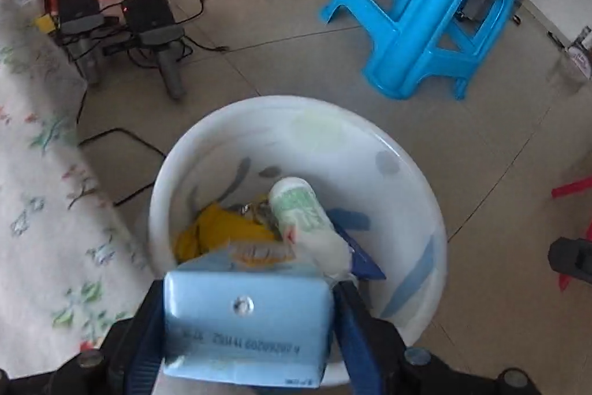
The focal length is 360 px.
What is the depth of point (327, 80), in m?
0.757
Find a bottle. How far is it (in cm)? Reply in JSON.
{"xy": [304, 224], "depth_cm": 23.3}
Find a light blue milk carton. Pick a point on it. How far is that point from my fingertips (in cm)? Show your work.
Where the fingertips would meet: pixel (250, 293), depth ≈ 13.1 cm
Light blue milk carton: pixel (246, 310), depth ≈ 10.0 cm
Forward = object depth - fingertip depth = 10.0 - 13.1 = -3.1 cm
Right of the fingertips ≈ -0.1 cm
Down from the fingertips ≈ -0.3 cm
Total distance = √(forward² + right² + down²) = √((-3.1)² + (-0.1)² + (-0.3)²) = 3.1 cm
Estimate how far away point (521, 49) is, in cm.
141.7
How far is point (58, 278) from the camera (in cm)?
14.1
